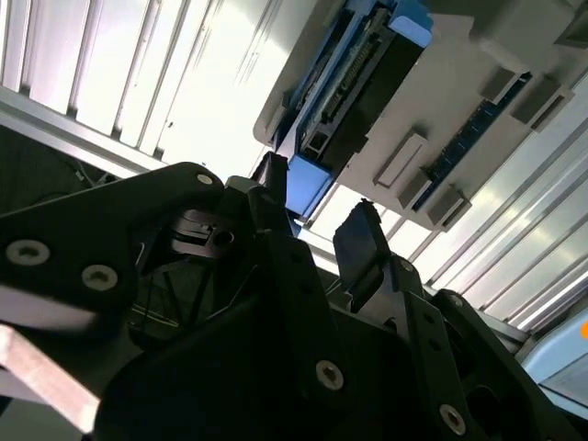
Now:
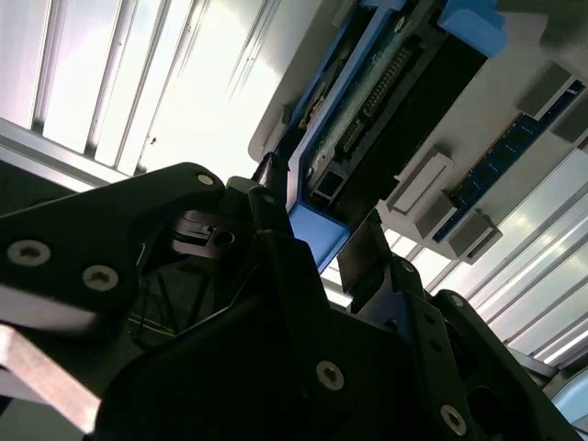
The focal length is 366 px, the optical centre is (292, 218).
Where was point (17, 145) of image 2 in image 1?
[53, 128]
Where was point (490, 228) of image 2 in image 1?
[461, 199]
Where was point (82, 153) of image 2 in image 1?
[109, 135]
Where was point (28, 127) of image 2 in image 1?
[63, 112]
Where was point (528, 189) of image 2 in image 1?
[494, 166]
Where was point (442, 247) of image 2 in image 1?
[421, 217]
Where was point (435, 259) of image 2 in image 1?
[417, 231]
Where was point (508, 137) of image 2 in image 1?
[474, 120]
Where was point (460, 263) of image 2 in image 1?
[439, 233]
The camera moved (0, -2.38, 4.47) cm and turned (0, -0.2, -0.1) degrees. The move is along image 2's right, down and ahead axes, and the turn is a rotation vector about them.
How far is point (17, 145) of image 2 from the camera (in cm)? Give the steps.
Match in image 1: (53, 128)
Lens distortion: small
Without the rotation = (53, 128) rotated by (0, 0.2, 0.1) degrees = (55, 128)
Parallax in x = 55 - 17 = 38 px
Pixels from centre = 55 - 292 = -237 px
Depth = (focal length · move right - pixels from centre · move ahead) / parallax = (366 · 0 - (-237) · 4.47) / 38 = (0 - (-1059.39)) / 38 = 1059.39 / 38 = 27.9 cm
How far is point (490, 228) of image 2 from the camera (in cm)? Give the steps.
Match in image 1: (461, 199)
Lens distortion: small
Without the rotation = (461, 199) rotated by (0, 0.2, 0.1) degrees = (463, 199)
Parallax in y = 199 - 228 = -29 px
Pixels from centre = 199 - 218 = -19 px
Depth = (focal length · move down - pixels from centre · move ahead) / parallax = (366 · (-2.38) - (-19) · 4.47) / (-29) = (-871.08 - (-84.93)) / (-29) = -786.15 / (-29) = 27.1 cm
